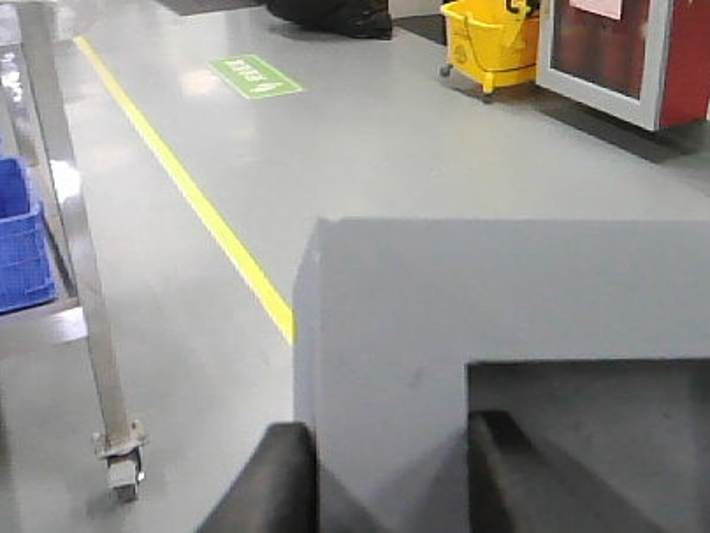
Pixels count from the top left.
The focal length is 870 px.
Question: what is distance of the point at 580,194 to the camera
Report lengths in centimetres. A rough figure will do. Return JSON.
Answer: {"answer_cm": 272}

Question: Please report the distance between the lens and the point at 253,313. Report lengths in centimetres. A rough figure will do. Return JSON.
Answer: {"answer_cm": 217}

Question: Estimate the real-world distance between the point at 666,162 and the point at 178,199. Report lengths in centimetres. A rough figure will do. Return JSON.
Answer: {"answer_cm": 165}

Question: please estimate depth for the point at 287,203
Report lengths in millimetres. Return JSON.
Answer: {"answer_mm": 2761}

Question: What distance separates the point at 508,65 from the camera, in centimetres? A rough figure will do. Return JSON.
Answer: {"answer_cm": 351}

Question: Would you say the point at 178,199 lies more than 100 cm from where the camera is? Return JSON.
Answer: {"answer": true}

